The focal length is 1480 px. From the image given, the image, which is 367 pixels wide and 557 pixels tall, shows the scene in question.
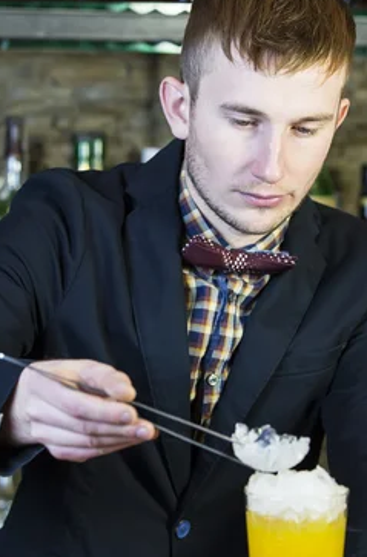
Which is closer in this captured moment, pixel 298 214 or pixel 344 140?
pixel 298 214

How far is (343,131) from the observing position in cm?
290

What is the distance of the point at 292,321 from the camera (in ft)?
5.75

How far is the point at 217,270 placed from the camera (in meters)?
1.76

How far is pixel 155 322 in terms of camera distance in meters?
1.70

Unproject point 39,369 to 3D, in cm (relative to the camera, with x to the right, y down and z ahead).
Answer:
(-12, 8, 129)

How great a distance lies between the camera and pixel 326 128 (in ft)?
5.22

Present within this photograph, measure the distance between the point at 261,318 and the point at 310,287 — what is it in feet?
0.30

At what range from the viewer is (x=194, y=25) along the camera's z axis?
1.63 metres

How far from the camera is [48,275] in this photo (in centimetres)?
172

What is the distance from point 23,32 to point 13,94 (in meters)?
0.27

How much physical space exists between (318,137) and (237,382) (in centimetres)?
30

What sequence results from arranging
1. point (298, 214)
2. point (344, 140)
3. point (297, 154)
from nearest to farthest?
point (297, 154) < point (298, 214) < point (344, 140)

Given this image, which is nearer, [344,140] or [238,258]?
[238,258]

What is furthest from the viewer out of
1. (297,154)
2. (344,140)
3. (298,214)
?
(344,140)

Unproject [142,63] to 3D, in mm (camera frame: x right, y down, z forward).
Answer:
(-79, -411, 2833)

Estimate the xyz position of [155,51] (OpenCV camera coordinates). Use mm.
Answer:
(-51, -417, 2721)

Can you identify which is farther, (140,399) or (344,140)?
(344,140)

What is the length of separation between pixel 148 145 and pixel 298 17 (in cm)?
128

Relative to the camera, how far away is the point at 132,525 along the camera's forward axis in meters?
1.67

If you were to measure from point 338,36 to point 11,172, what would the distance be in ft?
4.06

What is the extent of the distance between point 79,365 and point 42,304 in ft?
1.48

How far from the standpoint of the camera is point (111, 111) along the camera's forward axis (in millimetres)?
2828
